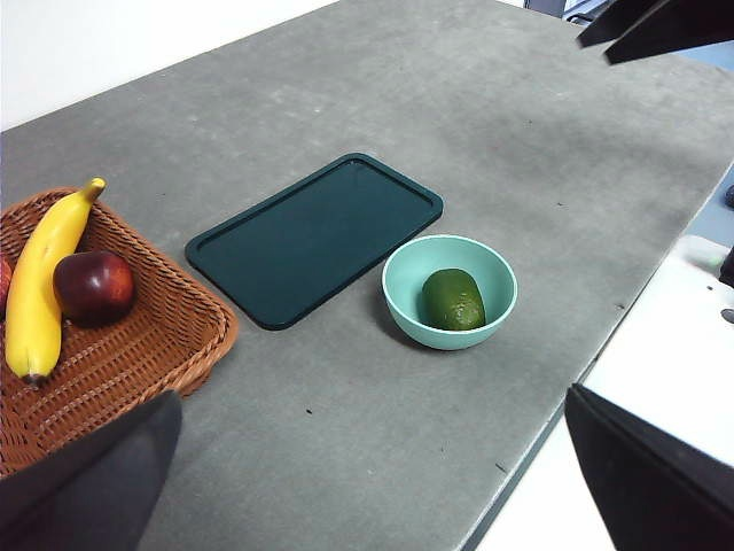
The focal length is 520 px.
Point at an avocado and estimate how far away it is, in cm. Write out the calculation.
Location: (452, 299)
Endpoints: (425, 305), (480, 294)
Span in the image = √((480 - 425)² + (305 - 294)²) = 56 px
Physical span ≈ 5.0 cm
Depth = focal length · physical span / span in the image = 520 · 5.0 / 56 = 46.4 cm
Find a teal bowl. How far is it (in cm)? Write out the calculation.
Location: (408, 266)
Endpoints: (384, 292), (516, 292)
Span in the image = 516 - 384 = 132 px
Physical span ≈ 11.7 cm
Depth = focal length · physical span / span in the image = 520 · 11.7 / 132 = 46.1 cm
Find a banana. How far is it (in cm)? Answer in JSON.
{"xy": [34, 310], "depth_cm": 44.3}
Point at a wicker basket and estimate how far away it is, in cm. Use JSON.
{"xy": [179, 327], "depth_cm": 46.4}
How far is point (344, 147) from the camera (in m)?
0.709
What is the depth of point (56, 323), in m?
0.451
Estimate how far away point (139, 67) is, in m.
0.836
